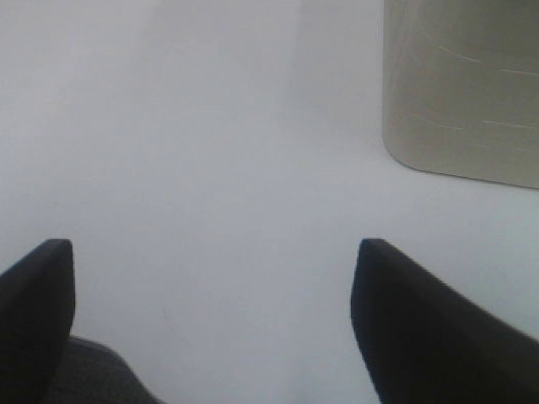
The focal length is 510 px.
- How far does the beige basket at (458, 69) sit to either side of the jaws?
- About 15.8 centimetres to the right, I think.
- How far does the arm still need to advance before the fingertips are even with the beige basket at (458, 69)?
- About 21.3 centimetres along the axis.
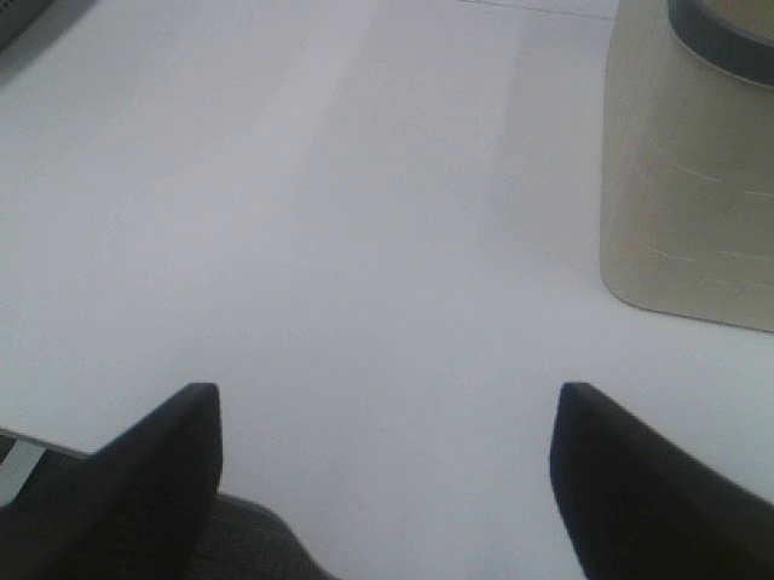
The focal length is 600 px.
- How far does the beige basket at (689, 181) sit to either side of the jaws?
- About 16.2 centimetres to the right, I think.
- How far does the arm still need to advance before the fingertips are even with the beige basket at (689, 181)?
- About 20.9 centimetres along the axis.
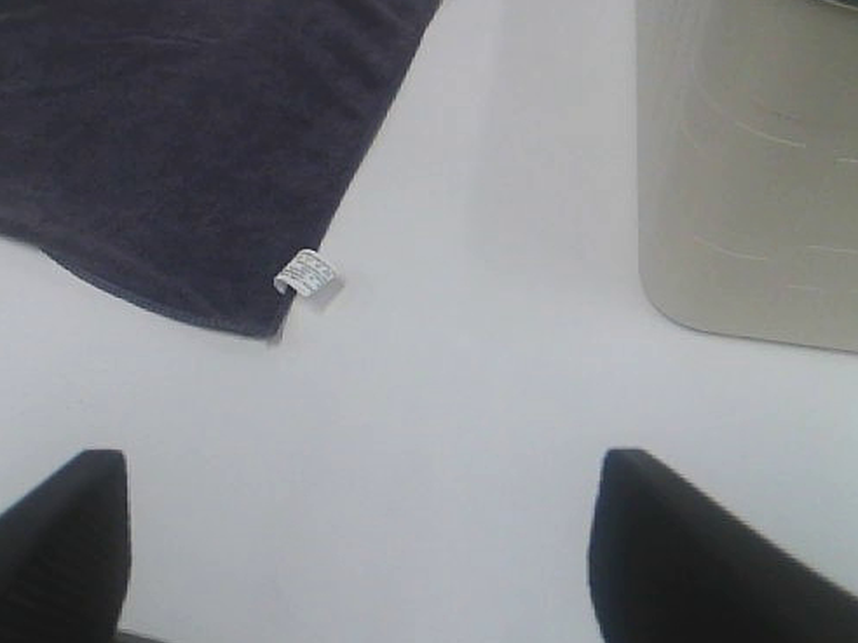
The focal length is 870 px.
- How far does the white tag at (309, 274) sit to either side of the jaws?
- About 1.9 centimetres to the left, I think.
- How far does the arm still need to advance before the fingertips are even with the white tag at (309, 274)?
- About 31.6 centimetres along the axis.
